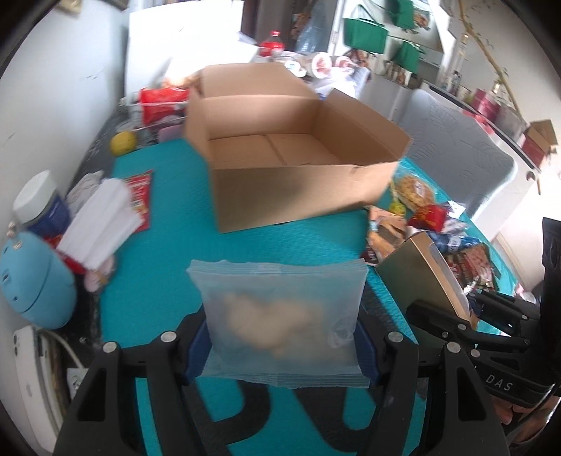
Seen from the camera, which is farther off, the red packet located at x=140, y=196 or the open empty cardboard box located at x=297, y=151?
The open empty cardboard box
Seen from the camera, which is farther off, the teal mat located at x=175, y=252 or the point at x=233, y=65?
The point at x=233, y=65
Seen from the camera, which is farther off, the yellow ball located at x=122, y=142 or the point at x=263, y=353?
The yellow ball located at x=122, y=142
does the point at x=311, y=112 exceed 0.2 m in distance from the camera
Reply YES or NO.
YES
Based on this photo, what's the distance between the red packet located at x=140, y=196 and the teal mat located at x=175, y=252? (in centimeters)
11.4 cm
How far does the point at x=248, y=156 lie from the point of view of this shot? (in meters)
0.336 m
